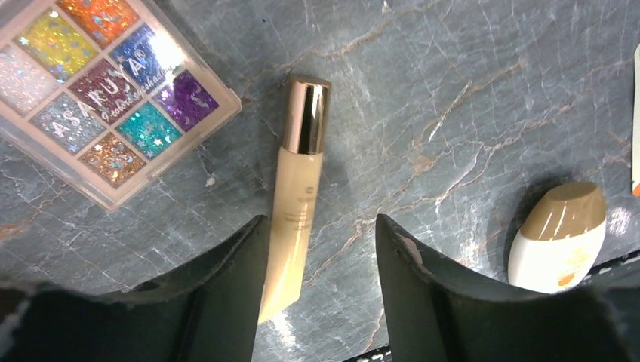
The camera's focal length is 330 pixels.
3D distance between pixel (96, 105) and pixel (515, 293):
14.3 cm
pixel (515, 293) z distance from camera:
6.3 cm
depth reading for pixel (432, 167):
17.4 cm
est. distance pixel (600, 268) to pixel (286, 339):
24.9 cm
